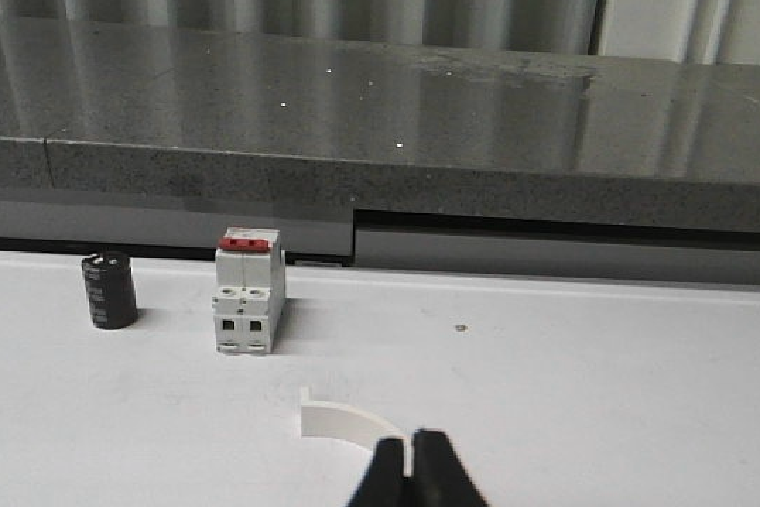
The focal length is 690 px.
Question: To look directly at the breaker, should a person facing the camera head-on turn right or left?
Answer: right

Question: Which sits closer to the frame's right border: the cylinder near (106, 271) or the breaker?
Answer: the breaker

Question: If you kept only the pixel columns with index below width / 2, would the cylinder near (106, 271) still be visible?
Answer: yes

